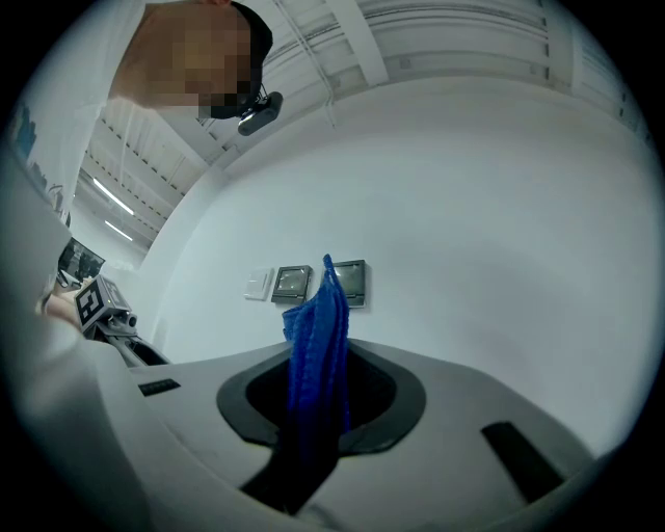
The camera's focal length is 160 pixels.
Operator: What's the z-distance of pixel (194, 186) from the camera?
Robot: 1022 mm
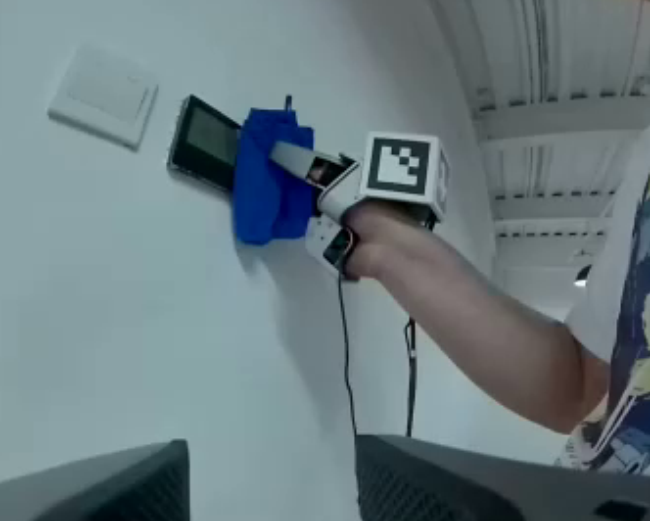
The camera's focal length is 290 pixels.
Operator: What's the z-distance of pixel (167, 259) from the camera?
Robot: 263 mm
